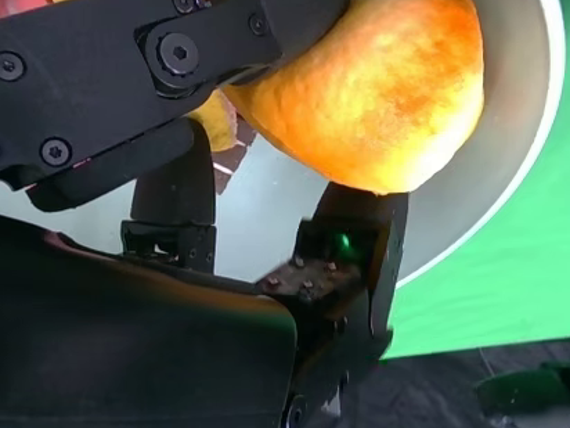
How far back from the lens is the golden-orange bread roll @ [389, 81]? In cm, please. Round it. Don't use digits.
Ten centimetres.
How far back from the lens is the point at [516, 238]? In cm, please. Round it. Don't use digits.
Forty-one centimetres.
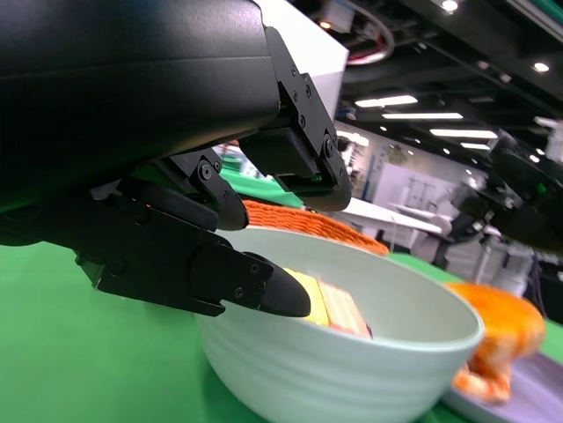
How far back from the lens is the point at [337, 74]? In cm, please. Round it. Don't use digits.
One hundred forty centimetres.
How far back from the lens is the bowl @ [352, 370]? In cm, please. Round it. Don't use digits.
Sixteen centimetres.
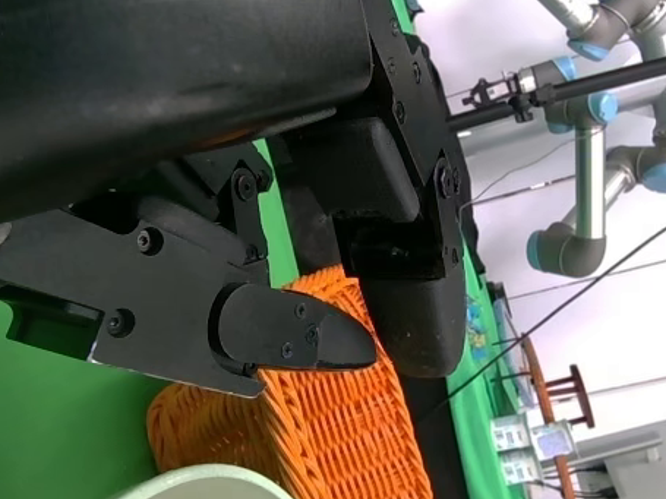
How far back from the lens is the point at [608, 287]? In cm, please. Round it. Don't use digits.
Two hundred centimetres.
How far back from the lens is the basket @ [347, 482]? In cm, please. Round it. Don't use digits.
Forty centimetres.
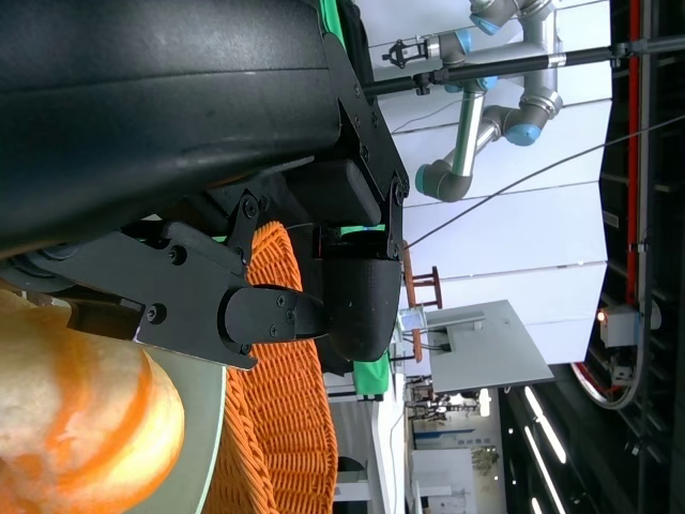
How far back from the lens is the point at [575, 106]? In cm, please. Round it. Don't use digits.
One hundred eighty-six centimetres.
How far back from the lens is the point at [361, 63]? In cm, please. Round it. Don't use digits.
One hundred sixteen centimetres.
